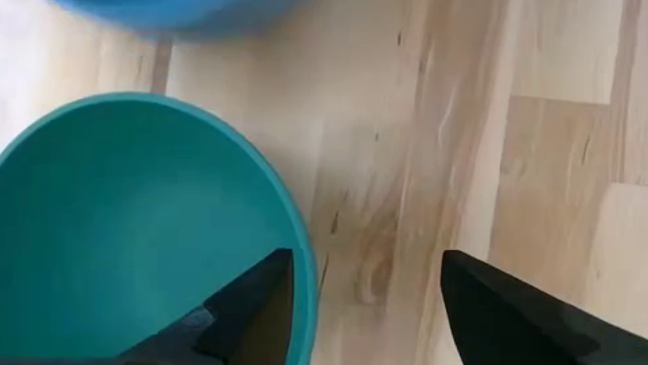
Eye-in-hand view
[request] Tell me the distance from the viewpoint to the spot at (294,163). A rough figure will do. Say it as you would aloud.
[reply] Twenty-two centimetres
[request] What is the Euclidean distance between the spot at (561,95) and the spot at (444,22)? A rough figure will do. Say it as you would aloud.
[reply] Seven centimetres
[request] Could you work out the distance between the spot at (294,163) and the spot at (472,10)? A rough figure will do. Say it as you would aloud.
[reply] Eleven centimetres
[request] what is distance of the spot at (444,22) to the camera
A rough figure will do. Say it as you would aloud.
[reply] Twenty-one centimetres
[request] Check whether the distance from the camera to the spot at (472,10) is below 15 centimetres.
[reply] Nope
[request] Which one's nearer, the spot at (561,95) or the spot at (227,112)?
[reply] The spot at (561,95)
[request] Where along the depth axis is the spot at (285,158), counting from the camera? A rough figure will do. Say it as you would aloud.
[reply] Twenty-two centimetres
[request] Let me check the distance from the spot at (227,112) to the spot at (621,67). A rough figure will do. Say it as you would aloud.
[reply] Nineteen centimetres
